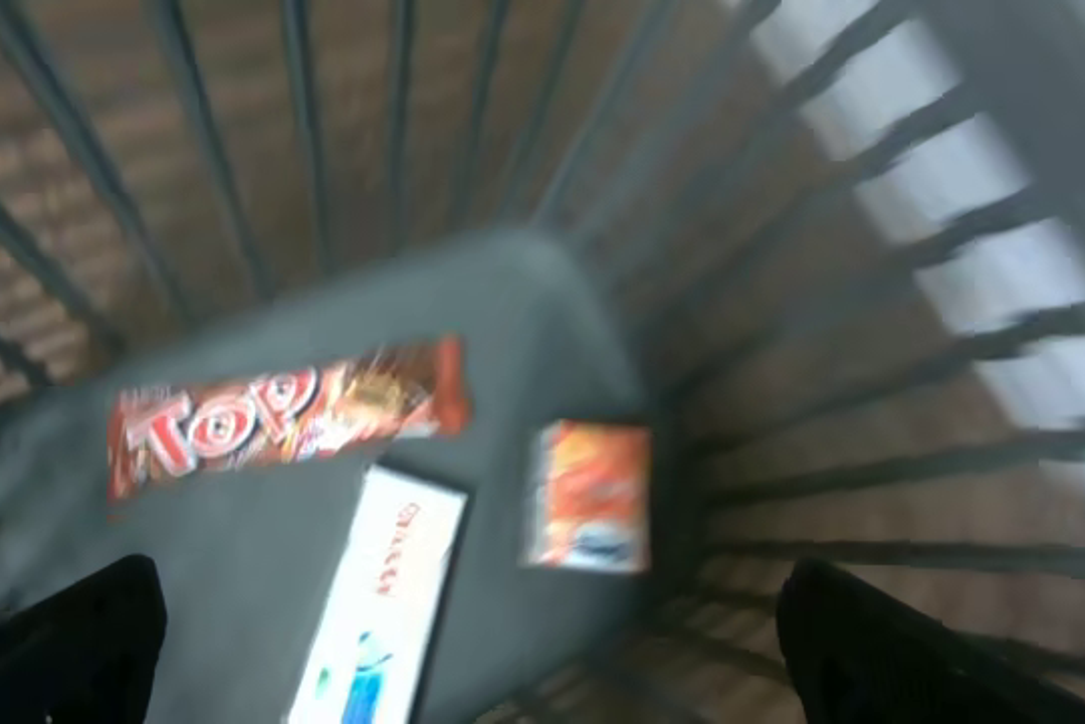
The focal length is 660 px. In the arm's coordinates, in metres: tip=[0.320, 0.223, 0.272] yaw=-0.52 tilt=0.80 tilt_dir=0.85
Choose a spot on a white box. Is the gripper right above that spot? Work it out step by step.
White box: at (380, 594)
Spot straight below the gripper: (363, 584)
Error right in the image: about 0.008 m
Error up in the image: about -0.004 m
Image right, in the arm's axes = (cos(yaw), sin(yaw)) = (cos(-0.52), sin(-0.52)) = (0.868, -0.497)
Image up, in the arm's axes = (-sin(yaw), cos(yaw)) = (0.497, 0.868)
Move = error right * image right + error up * image up = 0.008 * (0.868, -0.497) + (-0.004) * (0.497, 0.868) = (0.005, -0.007) m
Target = tip + move = (0.320, 0.223) + (0.005, -0.007) = (0.325, 0.216) m
Distance to move = sqrt(0.005^2 + (-0.007)^2) = 0.009 m
Lined up (within 0.02 m)? 0.009 < 0.02, so yes
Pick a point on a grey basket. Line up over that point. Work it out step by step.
Grey basket: at (220, 121)
Spot straight below the gripper: (363, 584)
Error right in the image: about -0.065 m
Error up in the image: about 0.146 m
Image right, in the arm's axes = (cos(yaw), sin(yaw)) = (cos(-0.52), sin(-0.52)) = (0.868, -0.497)
Image up, in the arm's axes = (-sin(yaw), cos(yaw)) = (0.497, 0.868)
Move = error right * image right + error up * image up = -0.065 * (0.868, -0.497) + 0.146 * (0.497, 0.868) = (0.016, 0.159) m
Target = tip + move = (0.320, 0.223) + (0.016, 0.159) = (0.336, 0.382) m
Distance to move = sqrt(0.016^2 + 0.159^2) = 0.160 m
Lined up to begin with (within 0.02 m)? 0.160 >= 0.02, so no
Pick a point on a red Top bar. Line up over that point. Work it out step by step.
Red Top bar: at (290, 417)
Spot straight below the gripper: (363, 584)
Error right in the image: about -0.042 m
Error up in the image: about 0.082 m
Image right, in the arm's axes = (cos(yaw), sin(yaw)) = (cos(-0.52), sin(-0.52)) = (0.868, -0.497)
Image up, in the arm's axes = (-sin(yaw), cos(yaw)) = (0.497, 0.868)
Move = error right * image right + error up * image up = -0.042 * (0.868, -0.497) + 0.082 * (0.497, 0.868) = (0.004, 0.092) m
Target = tip + move = (0.320, 0.223) + (0.004, 0.092) = (0.324, 0.315) m
Distance to move = sqrt(0.004^2 + 0.092^2) = 0.092 m
Lined up to begin with (within 0.02 m)? 0.092 >= 0.02, so no
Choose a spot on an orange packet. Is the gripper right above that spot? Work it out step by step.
Orange packet: at (591, 493)
Spot straight below the gripper: (363, 584)
Error right in the image: about 0.111 m
Error up in the image: about 0.045 m
Image right, in the arm's axes = (cos(yaw), sin(yaw)) = (cos(-0.52), sin(-0.52)) = (0.868, -0.497)
Image up, in the arm's axes = (-sin(yaw), cos(yaw)) = (0.497, 0.868)
Move = error right * image right + error up * image up = 0.111 * (0.868, -0.497) + 0.045 * (0.497, 0.868) = (0.119, -0.016) m
Target = tip + move = (0.320, 0.223) + (0.119, -0.016) = (0.439, 0.207) m
Distance to move = sqrt(0.119^2 + (-0.016)^2) = 0.120 m
Lined up (within 0.02 m)? 0.120 >= 0.02, so no
